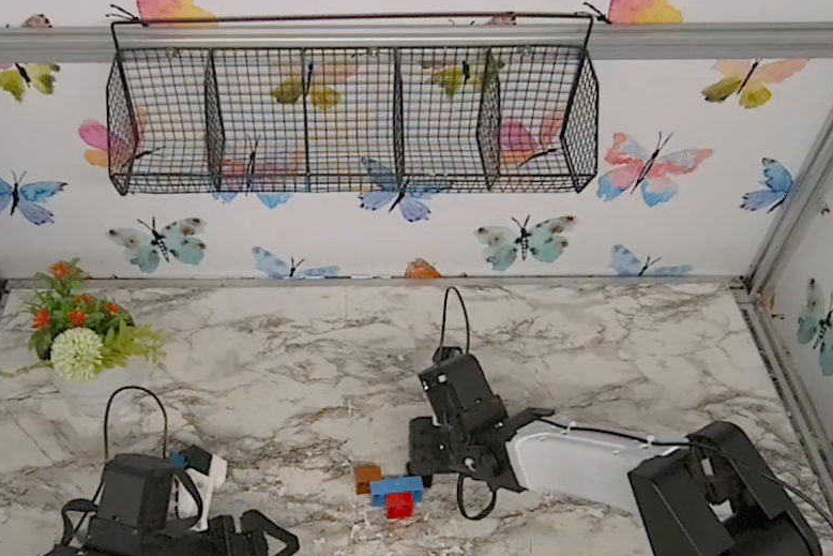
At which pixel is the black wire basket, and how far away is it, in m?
(238, 102), 0.999 m
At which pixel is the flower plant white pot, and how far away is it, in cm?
(92, 346), 94.0 cm
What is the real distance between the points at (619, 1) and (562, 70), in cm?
9.6
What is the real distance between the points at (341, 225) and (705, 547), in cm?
77.5
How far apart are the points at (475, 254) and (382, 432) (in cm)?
34.8
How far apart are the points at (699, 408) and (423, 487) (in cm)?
40.7
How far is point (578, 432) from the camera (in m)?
0.693
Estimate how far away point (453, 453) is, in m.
0.853
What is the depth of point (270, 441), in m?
1.057
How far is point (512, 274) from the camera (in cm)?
126.9
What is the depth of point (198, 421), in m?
1.082
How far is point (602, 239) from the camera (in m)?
1.209
